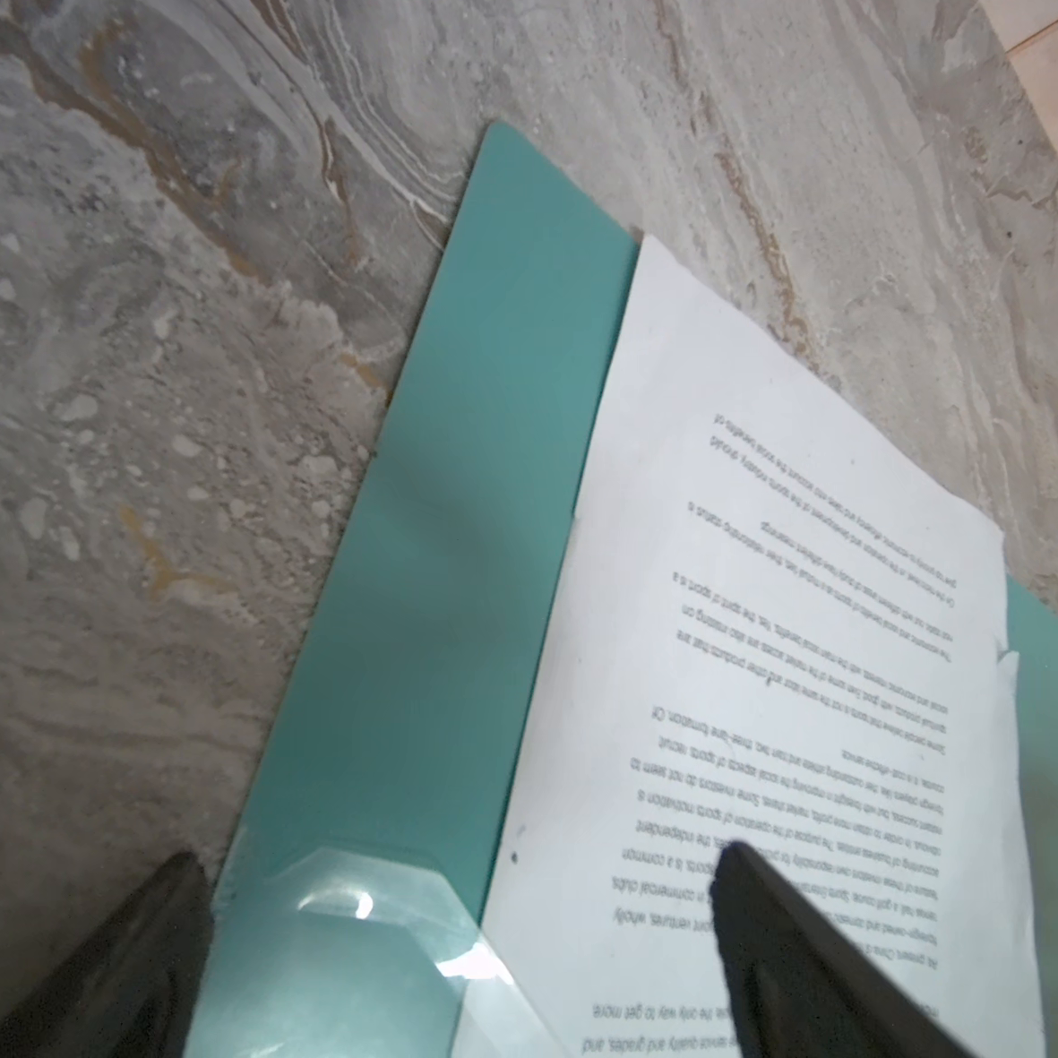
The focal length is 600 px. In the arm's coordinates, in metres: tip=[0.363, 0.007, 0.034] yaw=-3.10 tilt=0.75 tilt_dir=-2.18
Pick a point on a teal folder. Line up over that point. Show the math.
Teal folder: pixel (383, 776)
Spot straight below the gripper: (389, 837)
Error right in the picture: about -0.001 m
Error up in the picture: about 0.011 m
Picture right, in the arm's axes = (cos(yaw), sin(yaw)) = (cos(-3.10), sin(-3.10)) = (-0.999, -0.042)
Picture up, in the arm's axes = (-sin(yaw), cos(yaw)) = (0.042, -0.999)
Move = error right * picture right + error up * picture up = -0.001 * (-0.999, -0.042) + 0.011 * (0.042, -0.999) = (0.001, -0.011) m
New position = tip + move = (0.363, 0.007) + (0.001, -0.011) = (0.364, -0.004) m
Length of the move = sqrt(0.001^2 + (-0.011)^2) = 0.011 m
Lined up already (within 0.02 m)? 0.011 < 0.02, so yes
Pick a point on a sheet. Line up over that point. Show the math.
Sheet: pixel (772, 693)
Spot straight below the gripper: (389, 837)
Error right in the picture: about 0.120 m
Error up in the picture: about 0.017 m
Picture right, in the arm's axes = (cos(yaw), sin(yaw)) = (cos(-3.10), sin(-3.10)) = (-0.999, -0.042)
Picture up, in the arm's axes = (-sin(yaw), cos(yaw)) = (0.042, -0.999)
Move = error right * picture right + error up * picture up = 0.120 * (-0.999, -0.042) + 0.017 * (0.042, -0.999) = (-0.119, -0.022) m
New position = tip + move = (0.363, 0.007) + (-0.119, -0.022) = (0.244, -0.015) m
Length of the move = sqrt((-0.119)^2 + (-0.022)^2) = 0.121 m
Lined up already (within 0.02 m)? 0.121 >= 0.02, so no
